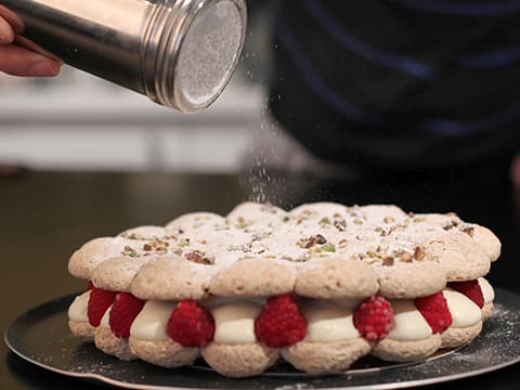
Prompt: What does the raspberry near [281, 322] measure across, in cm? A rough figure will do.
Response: 2 cm

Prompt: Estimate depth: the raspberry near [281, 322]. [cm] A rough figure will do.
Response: 68 cm

